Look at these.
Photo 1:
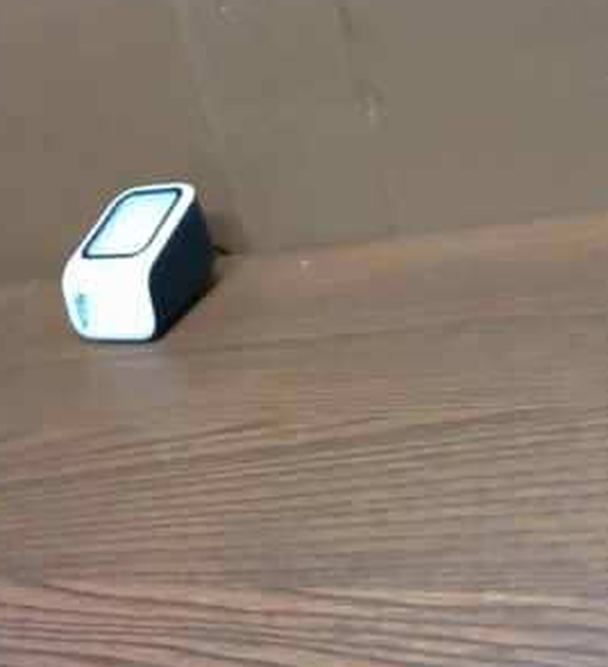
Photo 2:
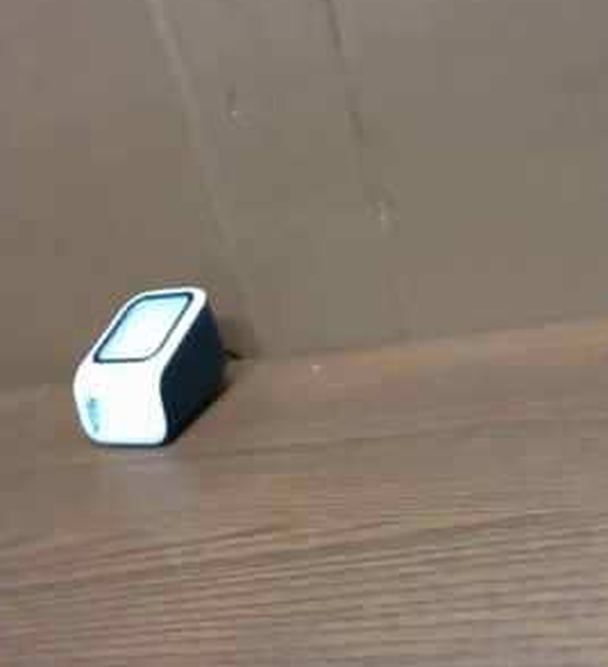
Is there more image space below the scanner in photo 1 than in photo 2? yes
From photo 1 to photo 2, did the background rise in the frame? no
